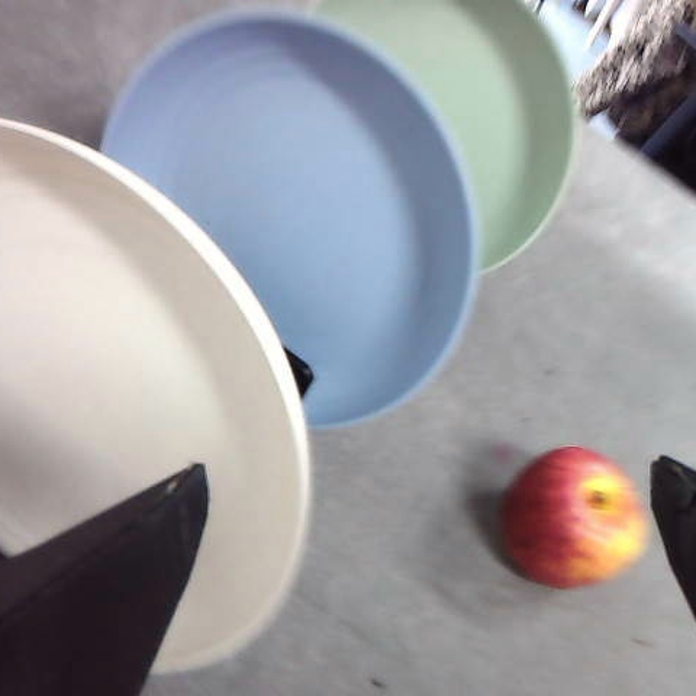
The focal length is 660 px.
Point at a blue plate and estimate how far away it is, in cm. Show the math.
Position in the image: (283, 134)
Edges: (190, 27), (443, 360)
Apparent span = √((443 − 190)² + (360 − 27)²) = 418 px
Actual span ≈ 19.0 cm
Distance = focal length × actual span ÷ apparent span = 660 × 19.0 ÷ 418 = 30.0 cm
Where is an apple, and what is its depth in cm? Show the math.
Position in the image: (573, 518)
Edges: (503, 539), (636, 495)
Apparent span = √((636 − 503)² + (539 − 495)²) = 140 px
Actual span ≈ 8.0 cm
Distance = focal length × actual span ÷ apparent span = 660 × 8.0 ÷ 140 = 37.7 cm
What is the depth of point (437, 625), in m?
0.35
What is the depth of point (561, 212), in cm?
62.1
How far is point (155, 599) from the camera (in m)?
0.11
